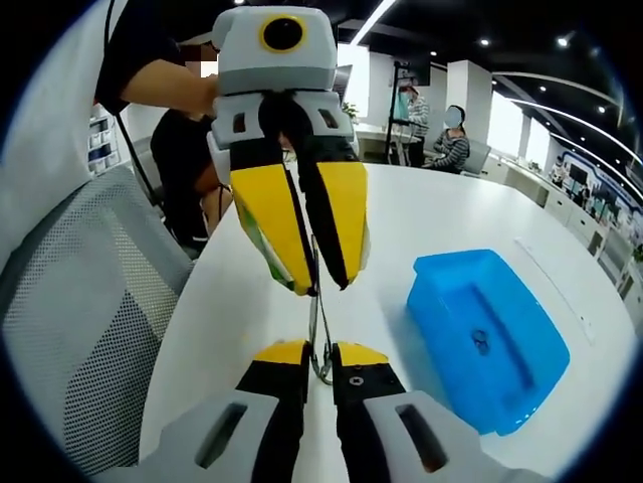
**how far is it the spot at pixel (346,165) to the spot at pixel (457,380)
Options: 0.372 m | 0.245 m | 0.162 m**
0.162 m

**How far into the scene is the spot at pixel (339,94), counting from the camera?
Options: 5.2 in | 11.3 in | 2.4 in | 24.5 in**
24.5 in

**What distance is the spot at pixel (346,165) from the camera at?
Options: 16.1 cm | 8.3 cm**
8.3 cm

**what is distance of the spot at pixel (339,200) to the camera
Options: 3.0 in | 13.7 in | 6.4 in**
3.0 in

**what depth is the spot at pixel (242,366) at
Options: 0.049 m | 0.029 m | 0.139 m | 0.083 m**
0.139 m

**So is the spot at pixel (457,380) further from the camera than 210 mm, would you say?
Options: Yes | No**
No

